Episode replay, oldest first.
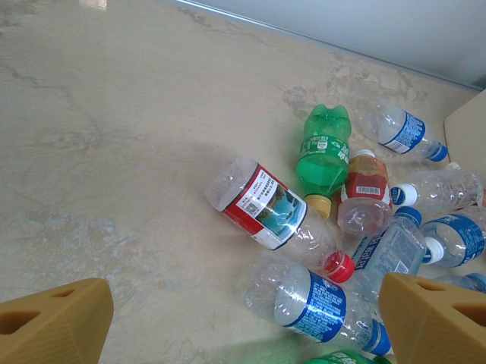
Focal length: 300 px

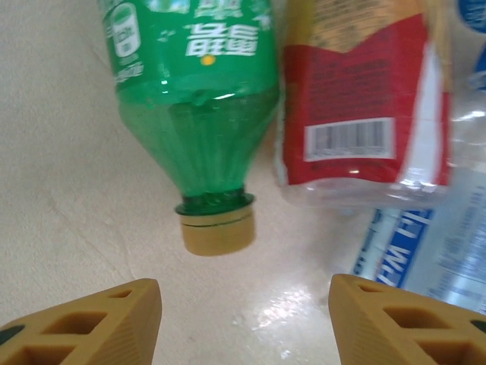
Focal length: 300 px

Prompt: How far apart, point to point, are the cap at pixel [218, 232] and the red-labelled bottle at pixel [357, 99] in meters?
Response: 0.064 m.

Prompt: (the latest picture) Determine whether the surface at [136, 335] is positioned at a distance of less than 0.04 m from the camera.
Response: No.

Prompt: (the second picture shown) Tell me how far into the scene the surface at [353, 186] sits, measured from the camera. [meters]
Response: 0.089 m.

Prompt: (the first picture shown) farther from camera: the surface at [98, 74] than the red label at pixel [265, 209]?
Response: Yes.

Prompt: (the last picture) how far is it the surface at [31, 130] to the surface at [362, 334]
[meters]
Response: 0.159 m.

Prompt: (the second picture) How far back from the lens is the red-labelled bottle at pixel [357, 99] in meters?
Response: 0.087 m.

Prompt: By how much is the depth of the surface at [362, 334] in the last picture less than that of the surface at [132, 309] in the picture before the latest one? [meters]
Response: 0.181 m.

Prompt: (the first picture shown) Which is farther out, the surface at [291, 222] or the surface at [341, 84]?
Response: The surface at [341, 84].

